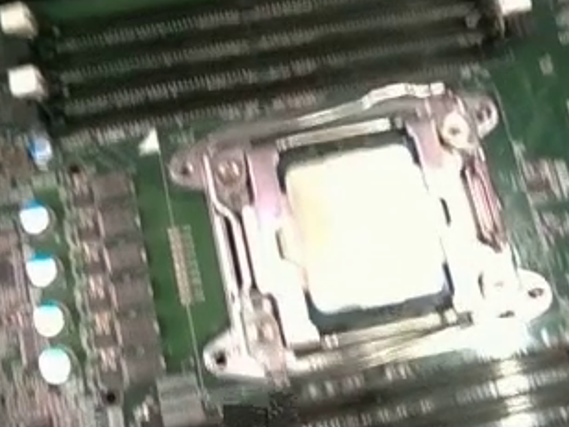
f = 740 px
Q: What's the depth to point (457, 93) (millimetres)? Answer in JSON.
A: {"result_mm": 230}
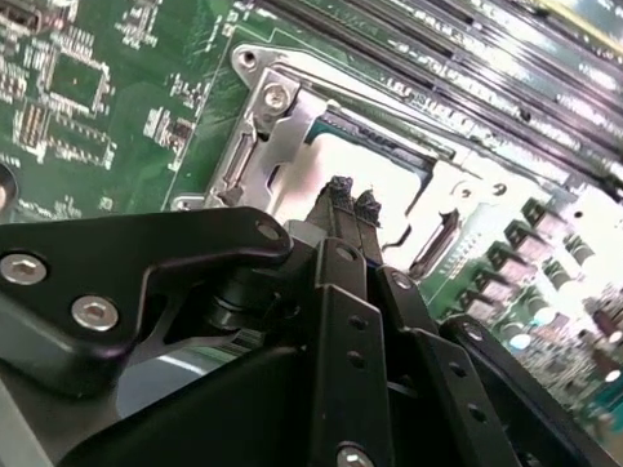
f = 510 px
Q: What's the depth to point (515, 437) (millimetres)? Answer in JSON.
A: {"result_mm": 99}
